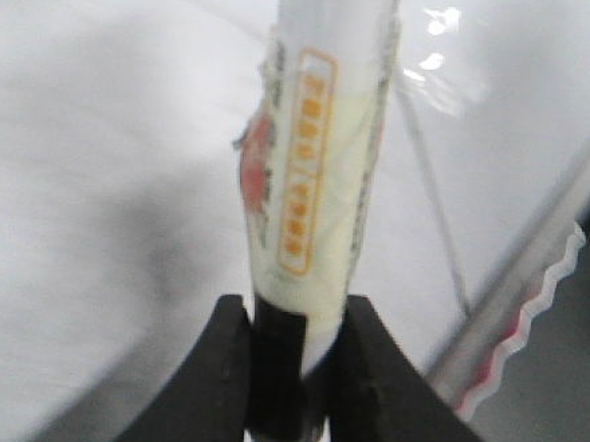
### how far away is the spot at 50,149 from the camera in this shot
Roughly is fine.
roughly 5 inches

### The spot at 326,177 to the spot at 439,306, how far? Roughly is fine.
roughly 6 inches

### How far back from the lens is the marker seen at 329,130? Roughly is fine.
roughly 4 inches

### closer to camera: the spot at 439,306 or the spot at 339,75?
the spot at 339,75

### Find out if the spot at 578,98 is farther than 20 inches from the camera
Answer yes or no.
no

